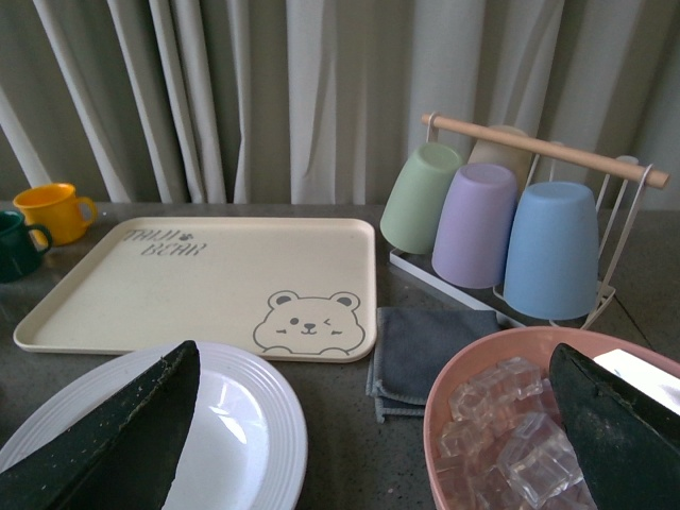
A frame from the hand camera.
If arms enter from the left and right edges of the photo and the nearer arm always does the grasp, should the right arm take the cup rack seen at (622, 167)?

Yes

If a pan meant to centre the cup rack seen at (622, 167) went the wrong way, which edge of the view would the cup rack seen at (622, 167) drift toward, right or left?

Right

